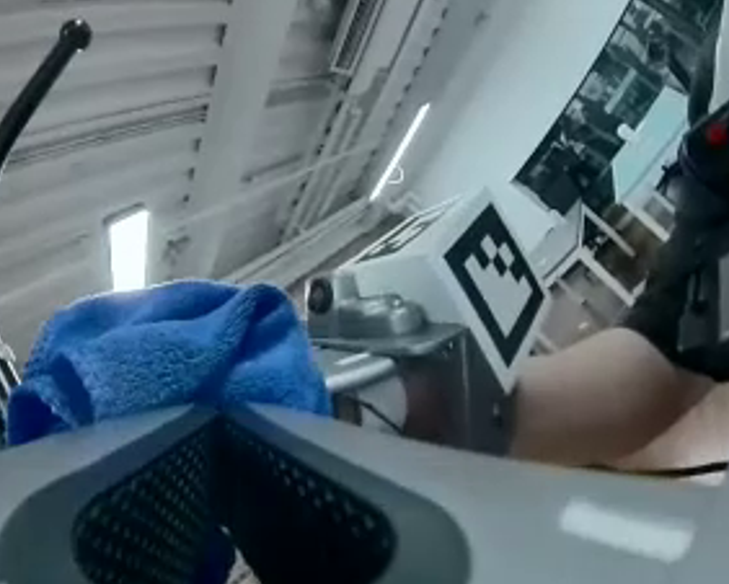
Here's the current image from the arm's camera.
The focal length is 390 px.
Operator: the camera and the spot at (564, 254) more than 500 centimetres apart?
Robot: Nope
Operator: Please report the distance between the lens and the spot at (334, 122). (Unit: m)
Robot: Approximately 3.067 metres
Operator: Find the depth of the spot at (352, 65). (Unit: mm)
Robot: Approximately 2450 millimetres
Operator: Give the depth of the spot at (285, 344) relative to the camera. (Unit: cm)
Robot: Approximately 11.3 centimetres
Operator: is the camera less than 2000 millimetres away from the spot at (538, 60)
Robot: Nope
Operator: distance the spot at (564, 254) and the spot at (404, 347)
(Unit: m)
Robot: Approximately 3.304 metres
